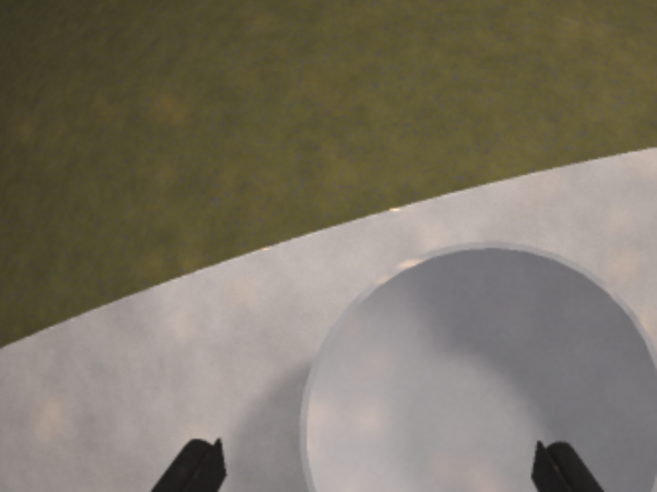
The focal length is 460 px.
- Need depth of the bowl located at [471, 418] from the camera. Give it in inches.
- Roughly 7.4 in from the viewpoint.
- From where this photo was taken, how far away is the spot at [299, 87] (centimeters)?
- It's about 106.5 cm away.
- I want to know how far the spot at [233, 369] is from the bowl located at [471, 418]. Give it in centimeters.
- Estimated: 12.0 cm.
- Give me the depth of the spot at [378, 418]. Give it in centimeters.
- 19.4 cm.
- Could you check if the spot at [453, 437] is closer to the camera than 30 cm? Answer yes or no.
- yes
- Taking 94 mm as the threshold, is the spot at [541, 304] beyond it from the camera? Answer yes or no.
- yes
